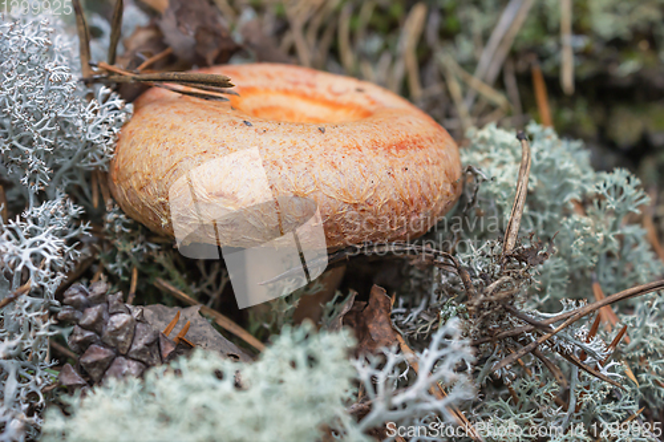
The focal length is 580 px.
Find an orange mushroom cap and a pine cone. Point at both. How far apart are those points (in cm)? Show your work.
Orange mushroom cap: at (294, 154), depth: about 12.9 cm
Pine cone: at (110, 337), depth: about 12.3 cm
Difference across the image: about 5.5 cm
Depth difference = 12.9 - 12.3 = 0.6 cm
Straight-line distance = sqrt(difference across the image^2 + depth difference^2) = sqrt(5.5^2 + 0.6^2) = 5.5 cm
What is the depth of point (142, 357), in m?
0.12
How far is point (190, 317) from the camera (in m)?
0.14
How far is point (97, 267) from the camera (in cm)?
16.3
